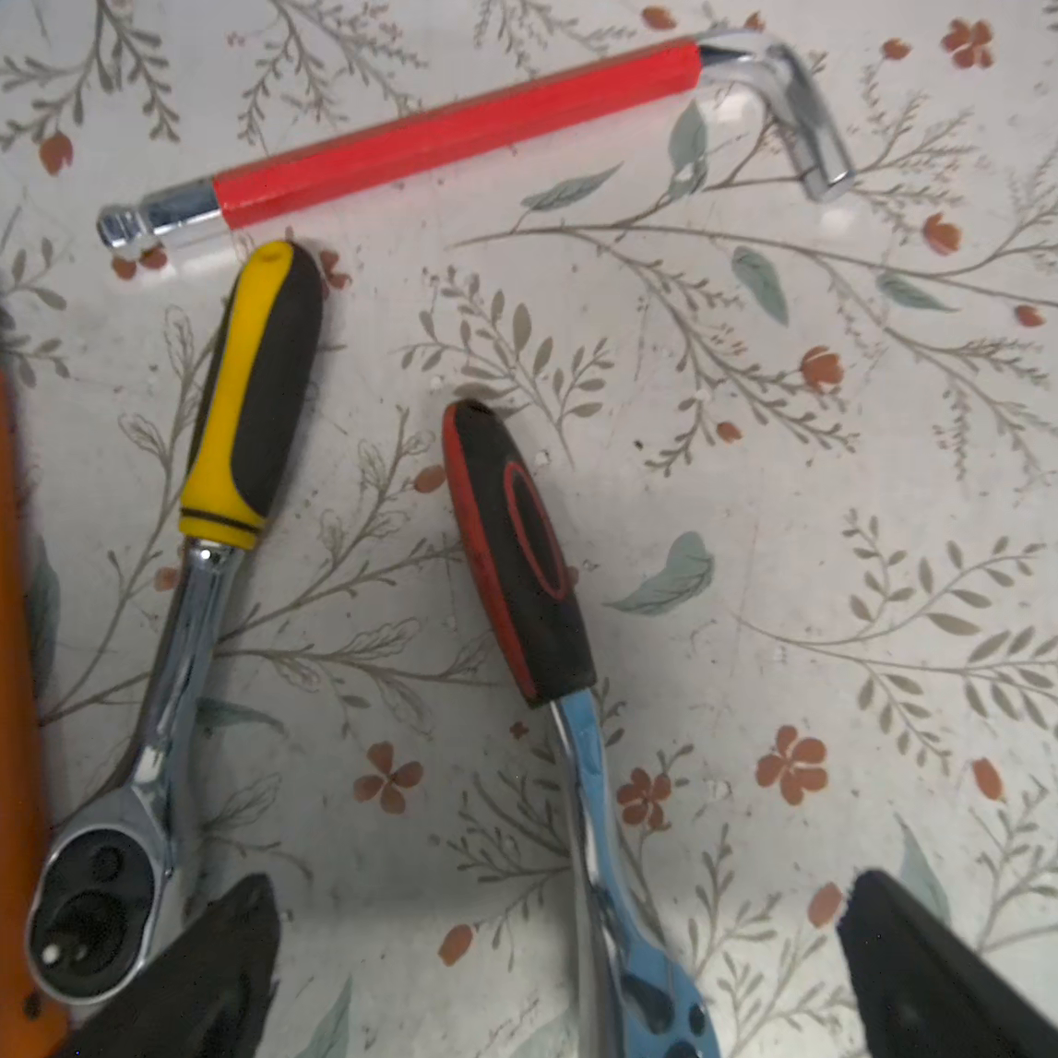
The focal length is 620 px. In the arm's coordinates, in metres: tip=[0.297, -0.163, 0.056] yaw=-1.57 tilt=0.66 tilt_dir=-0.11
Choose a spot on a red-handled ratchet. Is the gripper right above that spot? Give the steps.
Red-handled ratchet: at (525, 564)
Going straight down, the gripper lands at: (539, 841)
Error right in the image ≈ -0.005 m
Error up in the image ≈ 0.054 m
Image right, in the arm's axes = (cos(yaw), sin(yaw)) = (cos(-1.57), sin(-1.57)) = (0.001, -1.000)
Image up, in the arm's axes = (-sin(yaw), cos(yaw)) = (1.000, 0.001)
Move = error right × image right + error up × image up = -0.005 × (0.001, -1.000) + 0.054 × (1.000, 0.001) = (0.054, 0.005) m
Goal = tip + move = (0.297, -0.163) + (0.054, 0.005) = (0.351, -0.158) m
Length of the move = √(0.054² + 0.005²) = 0.054 m
Lined up (within 0.02 m)? 0.054 ≥ 0.02, so no
